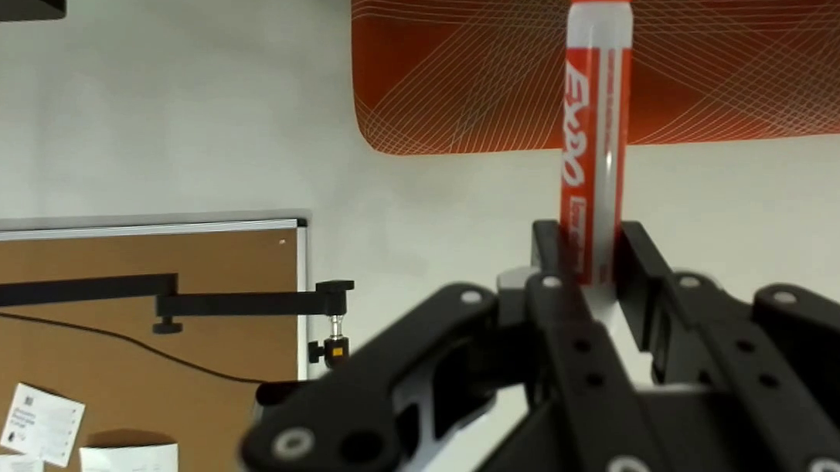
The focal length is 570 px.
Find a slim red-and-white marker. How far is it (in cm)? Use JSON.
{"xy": [600, 157], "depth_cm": 15.2}
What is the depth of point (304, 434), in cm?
8.3
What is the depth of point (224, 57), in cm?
127.3
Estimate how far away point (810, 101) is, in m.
1.020
